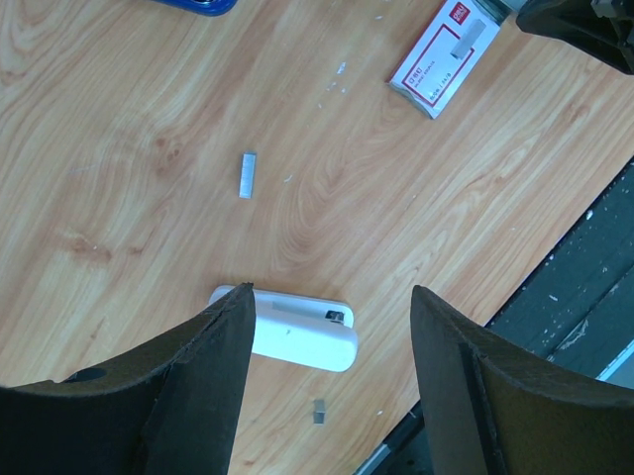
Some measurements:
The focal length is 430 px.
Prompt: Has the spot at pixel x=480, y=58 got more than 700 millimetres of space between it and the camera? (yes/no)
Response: No.

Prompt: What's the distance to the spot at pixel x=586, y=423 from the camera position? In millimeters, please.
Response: About 46 millimetres.

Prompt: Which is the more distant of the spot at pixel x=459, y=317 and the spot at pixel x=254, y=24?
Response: The spot at pixel x=254, y=24.

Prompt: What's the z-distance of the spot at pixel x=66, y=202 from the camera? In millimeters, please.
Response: About 289 millimetres.

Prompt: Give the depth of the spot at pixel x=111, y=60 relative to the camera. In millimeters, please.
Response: About 264 millimetres.

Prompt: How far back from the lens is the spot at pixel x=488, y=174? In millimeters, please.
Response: About 304 millimetres.

